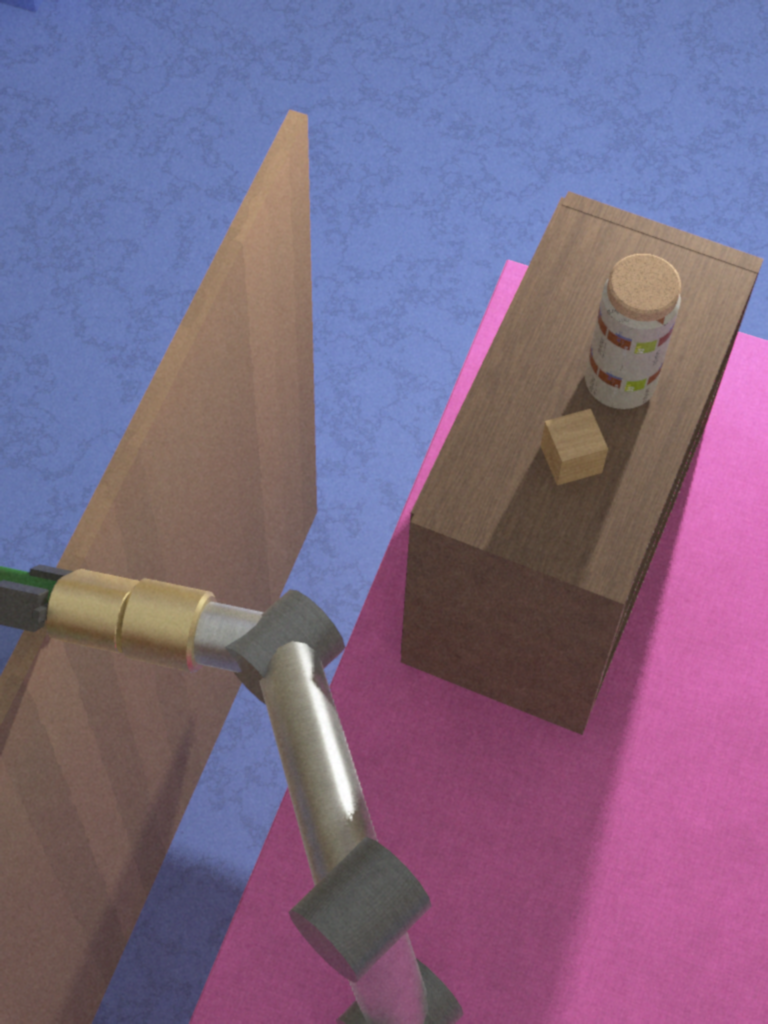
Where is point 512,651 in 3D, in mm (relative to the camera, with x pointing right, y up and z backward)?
(112, -122, -1609)

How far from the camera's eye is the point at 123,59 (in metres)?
3.040

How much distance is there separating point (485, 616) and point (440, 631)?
0.247ft

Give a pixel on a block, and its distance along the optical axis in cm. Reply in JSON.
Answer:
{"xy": [574, 446], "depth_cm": 147.2}

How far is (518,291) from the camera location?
1589 mm

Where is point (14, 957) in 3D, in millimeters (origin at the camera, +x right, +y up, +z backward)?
(-372, -448, -1850)

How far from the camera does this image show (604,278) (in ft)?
5.240

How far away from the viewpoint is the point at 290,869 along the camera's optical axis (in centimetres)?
163.6

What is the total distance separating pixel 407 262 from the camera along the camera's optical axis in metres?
2.859

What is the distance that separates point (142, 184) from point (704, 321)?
153.7 centimetres

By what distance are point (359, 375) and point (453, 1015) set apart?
1.450m

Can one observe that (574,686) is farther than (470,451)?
Yes

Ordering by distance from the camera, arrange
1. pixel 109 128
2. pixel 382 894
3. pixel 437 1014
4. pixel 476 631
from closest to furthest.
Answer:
1. pixel 382 894
2. pixel 437 1014
3. pixel 476 631
4. pixel 109 128

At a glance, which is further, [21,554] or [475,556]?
[21,554]

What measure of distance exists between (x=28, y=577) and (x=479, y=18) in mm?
1805

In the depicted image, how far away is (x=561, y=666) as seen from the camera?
62.75 inches

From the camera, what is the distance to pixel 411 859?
1.642m

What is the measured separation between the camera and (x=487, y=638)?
1608mm
